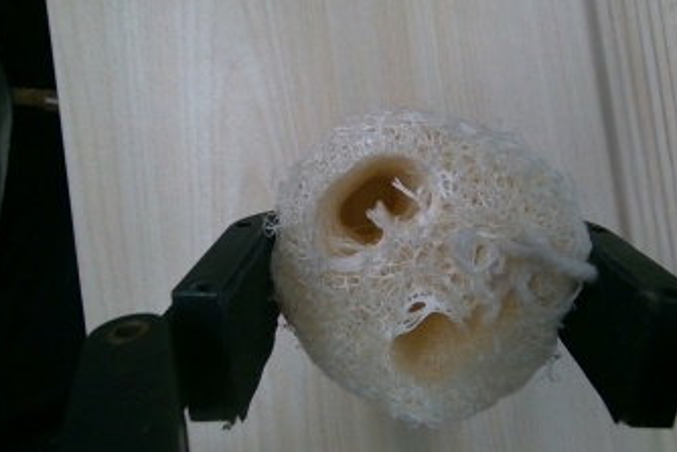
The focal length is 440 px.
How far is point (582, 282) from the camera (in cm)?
7.5
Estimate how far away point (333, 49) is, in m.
0.171
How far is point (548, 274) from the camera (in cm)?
7.1
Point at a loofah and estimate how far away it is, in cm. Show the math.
Location: (432, 270)
Edge pixels: (317, 147), (537, 368)
Size in pixels = √((537 - 317)² + (368 - 147)²) = 312 px
Physical size ≈ 5.3 cm
Depth = focal length · physical size / size in pixels = 440 · 5.3 / 312 = 7.5 cm
